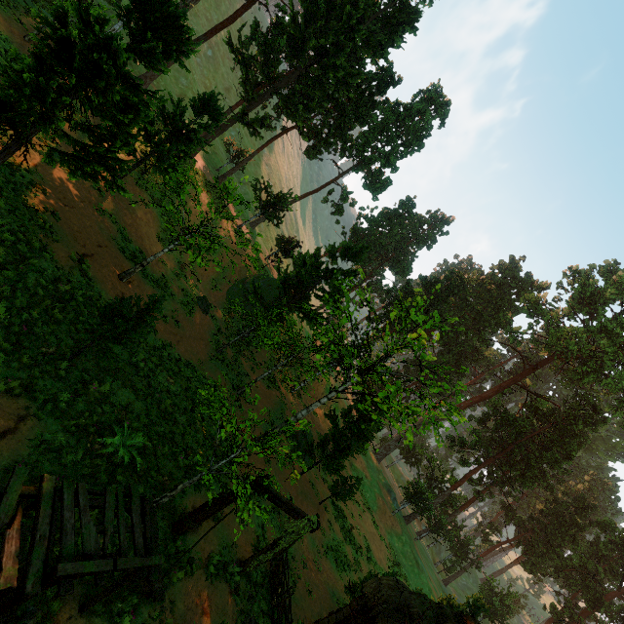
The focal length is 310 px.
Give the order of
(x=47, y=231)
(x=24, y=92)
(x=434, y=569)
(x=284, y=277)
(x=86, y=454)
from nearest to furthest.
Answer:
(x=24, y=92)
(x=86, y=454)
(x=47, y=231)
(x=284, y=277)
(x=434, y=569)

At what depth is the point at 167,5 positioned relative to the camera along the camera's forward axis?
29.1ft

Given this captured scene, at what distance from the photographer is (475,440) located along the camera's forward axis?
135 feet

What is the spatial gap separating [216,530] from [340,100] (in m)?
37.5

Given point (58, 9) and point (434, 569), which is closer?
point (58, 9)

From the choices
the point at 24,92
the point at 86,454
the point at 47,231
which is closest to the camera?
the point at 24,92

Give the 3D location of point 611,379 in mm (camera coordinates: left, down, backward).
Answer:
(-34414, 7778, -35812)

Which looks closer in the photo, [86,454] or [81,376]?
[86,454]

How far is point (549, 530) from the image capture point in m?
43.4

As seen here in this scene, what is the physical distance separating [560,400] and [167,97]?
323ft

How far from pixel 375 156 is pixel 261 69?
15.8m

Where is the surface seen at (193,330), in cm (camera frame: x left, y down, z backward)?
(799, 122, -2105)

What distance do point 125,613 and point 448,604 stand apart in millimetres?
24863

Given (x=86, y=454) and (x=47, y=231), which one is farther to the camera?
(x=47, y=231)

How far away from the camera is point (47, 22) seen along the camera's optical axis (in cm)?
855

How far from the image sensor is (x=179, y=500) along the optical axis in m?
11.1

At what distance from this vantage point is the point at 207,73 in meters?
48.8

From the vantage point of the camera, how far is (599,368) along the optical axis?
38.1 m

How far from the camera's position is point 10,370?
27.3 feet

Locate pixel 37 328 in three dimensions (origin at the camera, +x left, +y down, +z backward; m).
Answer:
(8.55, 0.50, -9.72)

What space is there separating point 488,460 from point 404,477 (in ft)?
81.4

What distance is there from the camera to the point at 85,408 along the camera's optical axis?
9594mm

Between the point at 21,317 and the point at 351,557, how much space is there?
24.8 metres
